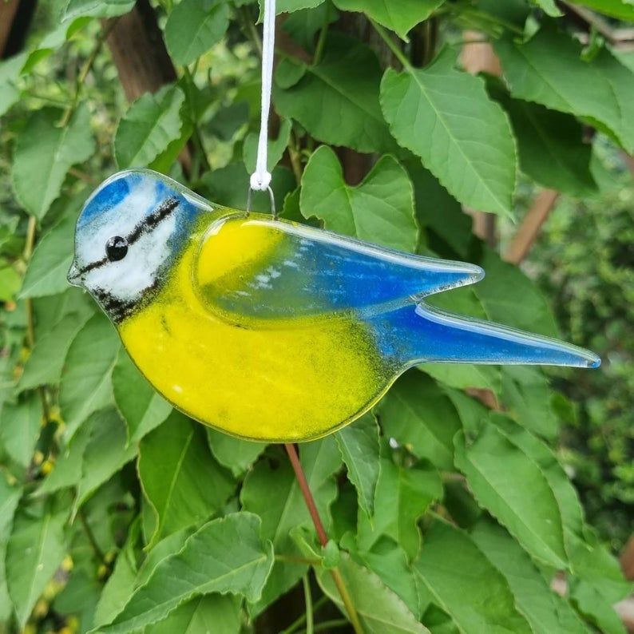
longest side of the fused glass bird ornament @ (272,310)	14.3 centimeters
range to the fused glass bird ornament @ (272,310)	26.0 centimeters
